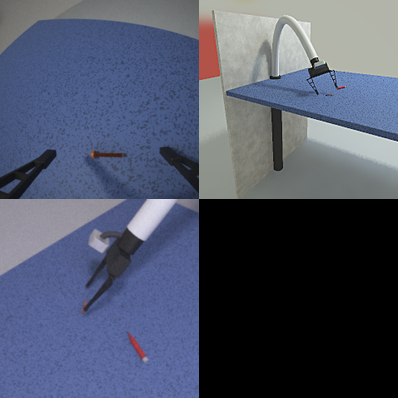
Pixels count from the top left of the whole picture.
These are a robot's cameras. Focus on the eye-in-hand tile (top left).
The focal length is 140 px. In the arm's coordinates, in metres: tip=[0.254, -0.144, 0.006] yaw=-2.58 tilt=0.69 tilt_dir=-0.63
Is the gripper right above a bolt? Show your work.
Bolt: pixel (105, 154)
Going straight down, the gripper lands at: (115, 158)
Error right in the picture ≈ -0.010 m
Error up in the picture ≈ 0.005 m
Picture right, in the arm's axes = (cos(yaw), sin(yaw)) = (cos(-2.58), sin(-2.58)) = (-0.846, -0.533)
Picture up, in the arm's axes = (-sin(yaw), cos(yaw)) = (0.533, -0.846)
Move = error right * picture right + error up * picture up = -0.010 * (-0.846, -0.533) + 0.005 * (0.533, -0.846) = (0.011, 0.001) m
Target = tip + move = (0.254, -0.144) + (0.011, 0.001) = (0.265, -0.143) m
Length of the move = sqrt(0.011^2 + 0.001^2) = 0.011 m
Lined up (within 0.02 m)? 0.011 < 0.02, so yes
